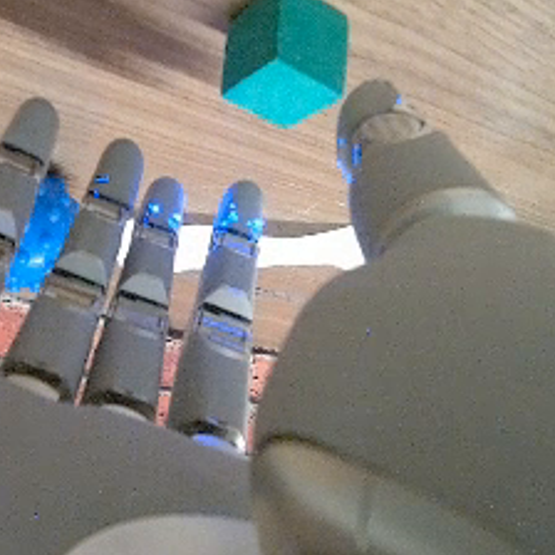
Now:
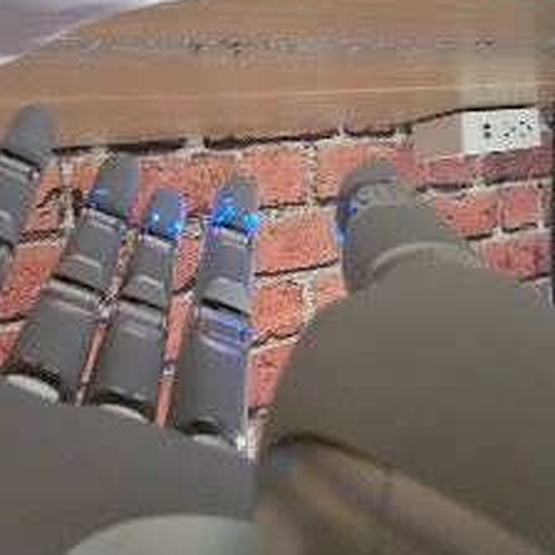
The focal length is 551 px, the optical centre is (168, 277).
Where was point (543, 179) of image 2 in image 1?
hidden
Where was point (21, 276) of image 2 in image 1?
hidden
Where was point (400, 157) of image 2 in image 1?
hidden
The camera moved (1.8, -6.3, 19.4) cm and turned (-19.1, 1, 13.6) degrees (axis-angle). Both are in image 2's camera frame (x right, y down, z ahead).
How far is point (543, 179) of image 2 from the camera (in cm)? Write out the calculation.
Match in image 1: hidden, so can't triangulate
Depth by eye ≈ 82.2 cm
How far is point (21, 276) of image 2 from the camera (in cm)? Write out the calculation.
Match in image 1: hidden, so can't triangulate
Depth by eye ≈ 49.3 cm
